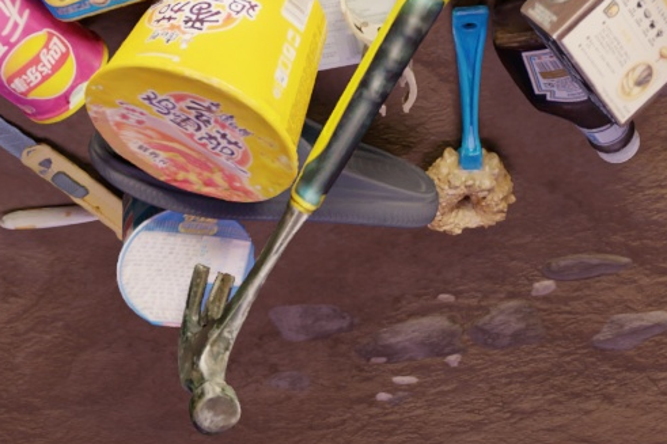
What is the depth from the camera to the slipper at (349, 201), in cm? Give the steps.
Edges: (92, 164), (431, 179)
Actual size parallel to the image plane ≈ 24.6 cm
Apparent size = √((431 − 92)² + (179 − 164)²) = 339 px
Focal length ≈ 1250 px
Distance = focal length × actual size ÷ apparent size = 1250 × 24.6 ÷ 339 = 90.7 cm
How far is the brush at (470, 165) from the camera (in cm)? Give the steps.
Edges: (461, 6), (473, 228)
Actual size parallel to the image plane ≈ 17.0 cm
Apparent size = √((473 − 461)² + (228 − 6)²) = 222 px
Distance = focal length × actual size ÷ apparent size = 1250 × 17.0 ÷ 222 = 95.7 cm
